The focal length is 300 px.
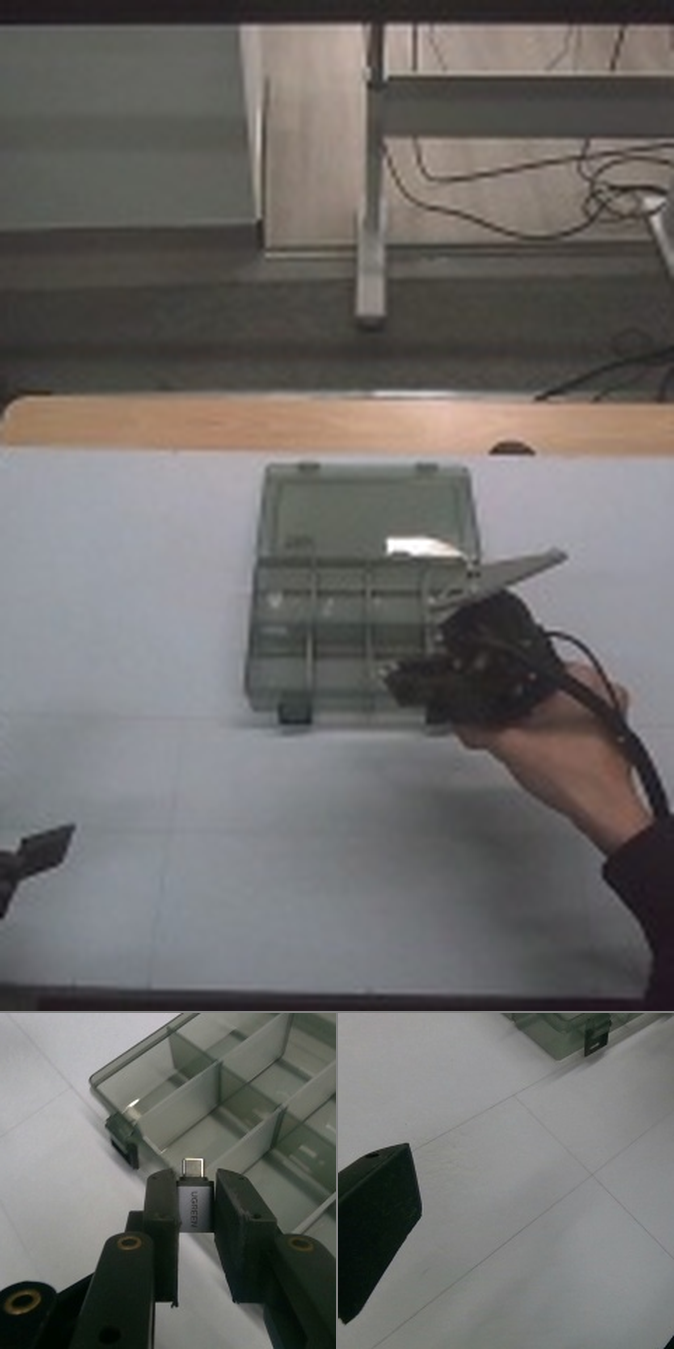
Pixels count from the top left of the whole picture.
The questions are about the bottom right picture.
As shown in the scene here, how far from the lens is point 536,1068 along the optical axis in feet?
0.868

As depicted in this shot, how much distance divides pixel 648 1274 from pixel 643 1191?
59 mm

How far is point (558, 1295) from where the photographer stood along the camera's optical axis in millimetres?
181

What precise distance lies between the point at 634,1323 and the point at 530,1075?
204mm

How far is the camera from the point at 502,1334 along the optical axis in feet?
0.564

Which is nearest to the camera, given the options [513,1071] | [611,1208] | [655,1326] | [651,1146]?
[655,1326]

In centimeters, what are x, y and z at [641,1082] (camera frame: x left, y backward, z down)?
(-12.1, -25.9, -8.9)

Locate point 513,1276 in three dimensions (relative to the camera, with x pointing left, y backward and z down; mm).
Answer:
(-5, -186, 59)

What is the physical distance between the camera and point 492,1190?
21.2 cm

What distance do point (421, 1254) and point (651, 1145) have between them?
7.29 inches

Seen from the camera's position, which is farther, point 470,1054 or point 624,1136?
point 470,1054

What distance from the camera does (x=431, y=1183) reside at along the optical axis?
215mm

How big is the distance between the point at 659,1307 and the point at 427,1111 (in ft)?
0.698

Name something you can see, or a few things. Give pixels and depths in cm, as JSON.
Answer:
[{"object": "box", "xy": [594, 1037], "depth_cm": 25.1}]

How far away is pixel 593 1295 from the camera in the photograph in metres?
0.180

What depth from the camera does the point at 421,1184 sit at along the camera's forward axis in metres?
0.212

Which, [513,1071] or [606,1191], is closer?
[606,1191]

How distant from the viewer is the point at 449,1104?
245mm
